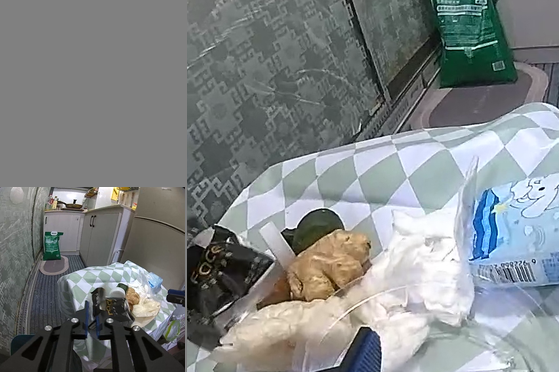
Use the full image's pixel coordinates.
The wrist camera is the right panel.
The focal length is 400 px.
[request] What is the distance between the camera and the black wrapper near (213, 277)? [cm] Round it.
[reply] 20
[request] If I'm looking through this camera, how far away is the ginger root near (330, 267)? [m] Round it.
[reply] 0.20
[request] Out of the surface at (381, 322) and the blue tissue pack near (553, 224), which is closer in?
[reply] blue tissue pack near (553, 224)
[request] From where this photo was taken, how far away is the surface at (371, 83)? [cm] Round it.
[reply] 106
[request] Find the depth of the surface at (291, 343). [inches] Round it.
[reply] 6
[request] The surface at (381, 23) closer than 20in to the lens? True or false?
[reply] false
